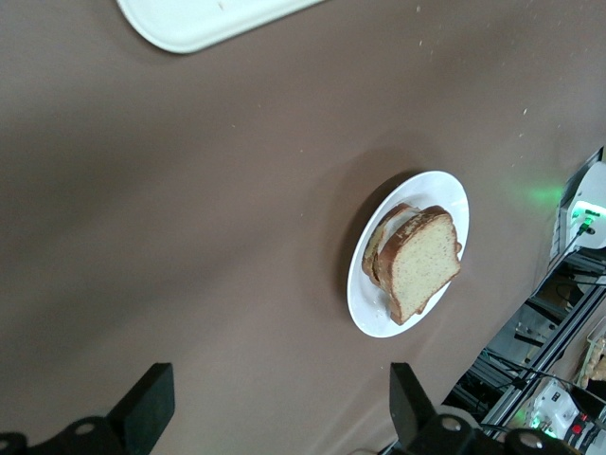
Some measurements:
camera-to-point <418, 398> distance: 0.119 m
point <262, 90>-to-point <309, 338> depth gap: 0.138 m
point <71, 278> depth value: 0.258 m
front-most of point <152, 241>, point <569, 120>: Point <152, 241>
point <107, 391> distance to camera: 0.302 m
range point <569, 120> to point <309, 338>: 0.644 m
